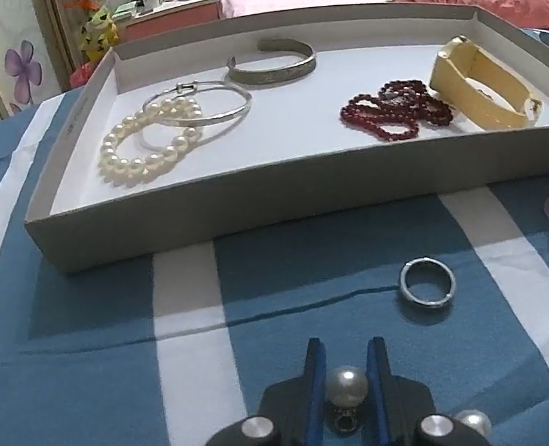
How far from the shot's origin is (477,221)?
15.7 centimetres

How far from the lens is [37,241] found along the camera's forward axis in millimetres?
149

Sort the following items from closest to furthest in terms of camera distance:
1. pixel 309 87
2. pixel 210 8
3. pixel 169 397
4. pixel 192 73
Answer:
pixel 169 397
pixel 309 87
pixel 192 73
pixel 210 8

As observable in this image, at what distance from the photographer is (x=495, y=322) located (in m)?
0.12

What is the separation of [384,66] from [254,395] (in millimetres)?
244

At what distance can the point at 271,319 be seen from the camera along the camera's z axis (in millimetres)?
139

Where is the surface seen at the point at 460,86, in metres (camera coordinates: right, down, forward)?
(0.101, -0.080, 0.197)

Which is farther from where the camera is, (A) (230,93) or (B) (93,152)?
(A) (230,93)

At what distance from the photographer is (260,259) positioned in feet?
0.52

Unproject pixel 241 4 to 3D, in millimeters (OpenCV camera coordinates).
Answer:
(-169, -893, 1449)

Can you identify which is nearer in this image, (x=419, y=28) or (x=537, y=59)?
(x=537, y=59)

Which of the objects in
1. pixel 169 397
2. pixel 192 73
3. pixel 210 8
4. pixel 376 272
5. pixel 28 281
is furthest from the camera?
pixel 210 8

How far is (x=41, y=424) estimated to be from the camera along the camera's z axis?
0.12 meters

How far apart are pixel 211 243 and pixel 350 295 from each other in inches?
2.50

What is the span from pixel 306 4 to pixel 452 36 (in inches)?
49.47

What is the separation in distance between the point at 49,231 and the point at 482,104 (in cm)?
21.9

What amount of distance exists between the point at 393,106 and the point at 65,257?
18.8cm

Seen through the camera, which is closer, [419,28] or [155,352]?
[155,352]

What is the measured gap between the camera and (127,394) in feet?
0.41

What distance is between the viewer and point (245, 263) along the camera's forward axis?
0.518 ft

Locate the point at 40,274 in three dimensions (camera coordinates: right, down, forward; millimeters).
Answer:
(-117, 22, 171)

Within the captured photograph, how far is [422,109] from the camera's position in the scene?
209 mm

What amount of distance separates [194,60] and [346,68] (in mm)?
120
